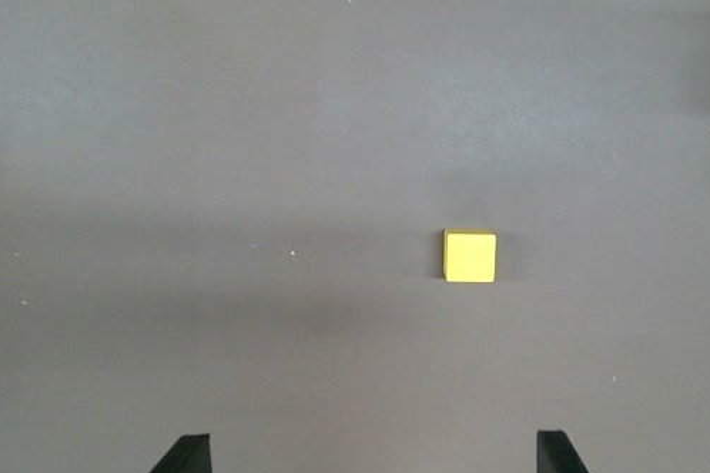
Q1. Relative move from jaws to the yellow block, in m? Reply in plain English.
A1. 0.074 metres right, 0.005 metres up and 0.402 metres forward from the fingertips.

